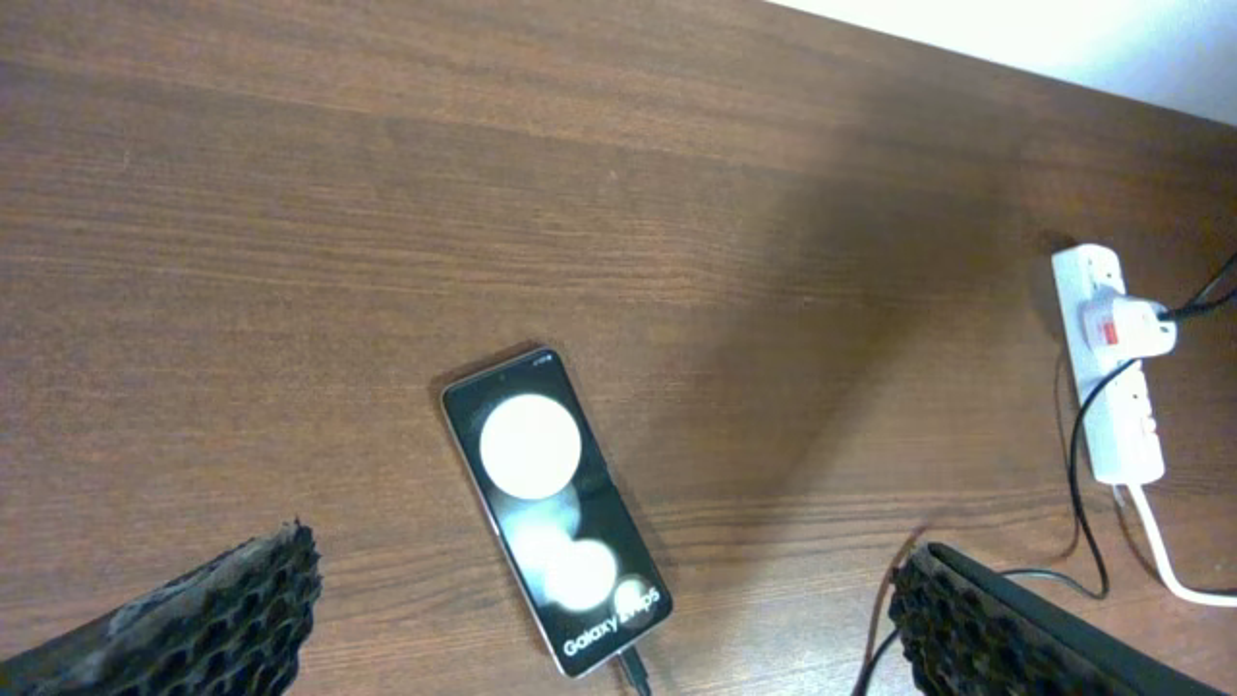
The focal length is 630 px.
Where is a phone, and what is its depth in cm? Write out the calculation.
Pixel: (561, 519)
Edges: (491, 367), (621, 648)
Span in the image = sqrt((621 - 491)^2 + (648 - 367)^2) = 310 px
True span: about 16.5 cm
Depth = focal length * true span / span in the image = 630 * 16.5 / 310 = 33.5 cm
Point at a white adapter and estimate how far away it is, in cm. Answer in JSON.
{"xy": [1118, 331], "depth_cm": 50.2}
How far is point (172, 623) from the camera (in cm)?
6.6
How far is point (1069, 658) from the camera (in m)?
0.06
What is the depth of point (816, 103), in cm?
49.3
